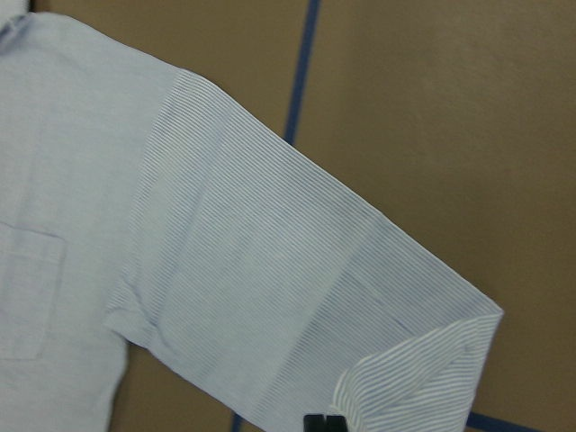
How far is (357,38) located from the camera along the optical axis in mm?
316

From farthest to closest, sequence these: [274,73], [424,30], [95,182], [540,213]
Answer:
1. [95,182]
2. [274,73]
3. [424,30]
4. [540,213]

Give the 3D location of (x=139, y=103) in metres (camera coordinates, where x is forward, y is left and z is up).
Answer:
(0.361, 0.129, 0.097)

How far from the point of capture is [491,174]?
0.281 meters

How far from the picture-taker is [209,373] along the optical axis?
1.050 ft

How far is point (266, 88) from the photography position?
13.09 inches

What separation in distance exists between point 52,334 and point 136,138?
185 millimetres

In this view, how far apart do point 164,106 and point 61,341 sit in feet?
0.724

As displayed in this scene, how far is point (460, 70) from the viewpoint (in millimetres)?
294

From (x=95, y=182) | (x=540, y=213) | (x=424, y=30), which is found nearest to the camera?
(x=540, y=213)

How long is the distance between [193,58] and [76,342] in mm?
262

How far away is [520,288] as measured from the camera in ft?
0.884

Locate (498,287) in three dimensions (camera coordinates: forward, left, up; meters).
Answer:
(0.273, -0.137, -0.048)

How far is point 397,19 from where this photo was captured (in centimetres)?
31.0

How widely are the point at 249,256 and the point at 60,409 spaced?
8.41 inches

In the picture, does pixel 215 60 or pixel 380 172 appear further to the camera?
pixel 215 60

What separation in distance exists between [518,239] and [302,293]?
151mm

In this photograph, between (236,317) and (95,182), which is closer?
(236,317)

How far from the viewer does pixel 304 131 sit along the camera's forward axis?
1.051ft

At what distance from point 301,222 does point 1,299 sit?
0.287 m

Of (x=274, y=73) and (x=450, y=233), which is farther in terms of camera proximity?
(x=274, y=73)

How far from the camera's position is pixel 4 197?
0.392 metres

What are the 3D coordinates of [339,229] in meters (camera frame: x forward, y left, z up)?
(0.305, -0.037, -0.011)
